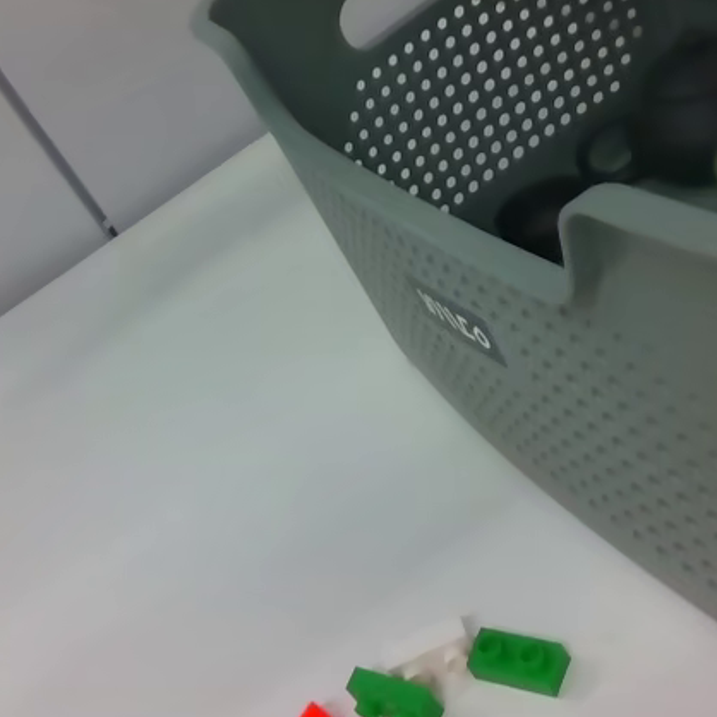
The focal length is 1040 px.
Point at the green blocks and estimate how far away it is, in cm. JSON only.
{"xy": [520, 659], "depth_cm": 35.3}
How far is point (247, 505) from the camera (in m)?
0.49
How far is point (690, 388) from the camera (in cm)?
23.7
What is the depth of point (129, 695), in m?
0.44
